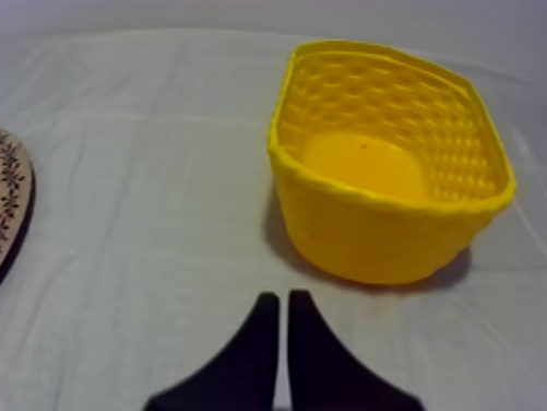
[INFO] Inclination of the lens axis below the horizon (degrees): 46 deg
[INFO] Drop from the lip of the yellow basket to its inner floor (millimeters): 100mm
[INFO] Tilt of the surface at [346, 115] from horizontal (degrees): 79 deg
